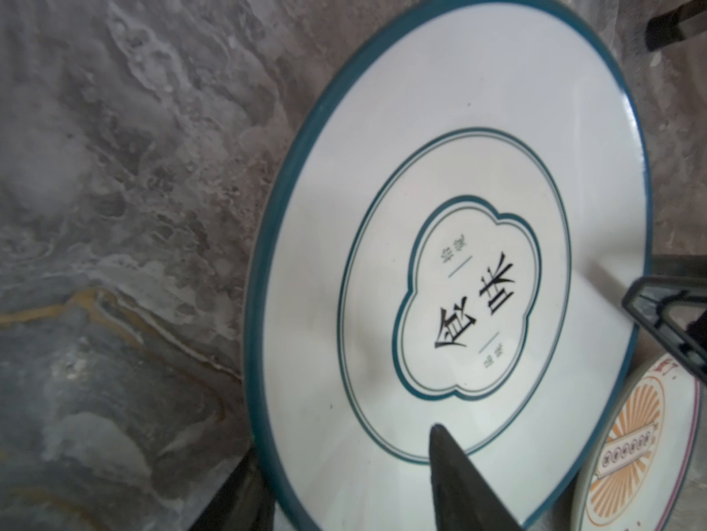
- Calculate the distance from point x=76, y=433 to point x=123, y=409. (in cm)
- The distance is about 1.1 cm.
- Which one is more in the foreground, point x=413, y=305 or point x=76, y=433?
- The closer one is point x=76, y=433.
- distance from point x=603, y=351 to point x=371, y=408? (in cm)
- ~14.8 cm
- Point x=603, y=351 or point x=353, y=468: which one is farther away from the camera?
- It's point x=603, y=351.
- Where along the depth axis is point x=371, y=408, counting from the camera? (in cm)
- Point x=371, y=408 sits about 10.4 cm away.
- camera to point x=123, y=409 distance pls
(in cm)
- Maybe 8.0 cm.
